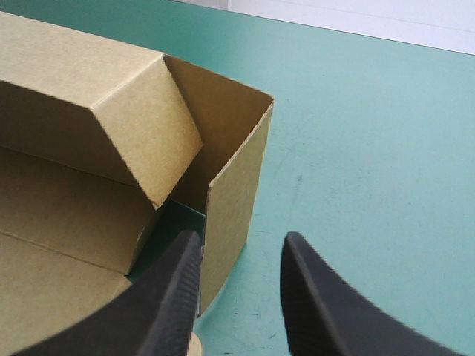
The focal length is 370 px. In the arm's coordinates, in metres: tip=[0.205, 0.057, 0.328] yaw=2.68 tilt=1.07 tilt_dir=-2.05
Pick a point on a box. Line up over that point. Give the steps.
Box: pixel (96, 192)
Where the gripper would land: below the picture
Error right in the picture ~ -0.153 m
Error up in the picture ~ 0.188 m
Picture right, in the arm's axes = (cos(yaw), sin(yaw)) = (cos(2.68), sin(2.68)) = (-0.895, 0.445)
Picture up, in the arm's axes = (-sin(yaw), cos(yaw)) = (-0.445, -0.895)
Move = error right * picture right + error up * picture up = -0.153 * (-0.895, 0.445) + 0.188 * (-0.445, -0.895) = (0.053, -0.236) m
Target = tip + move = (0.205, 0.057) + (0.053, -0.236) = (0.258, -0.179) m
Distance to move = sqrt(0.053**2 + (-0.236)**2) = 0.242 m
Already lined up (within 0.02 m)? 0.242 >= 0.02, so no
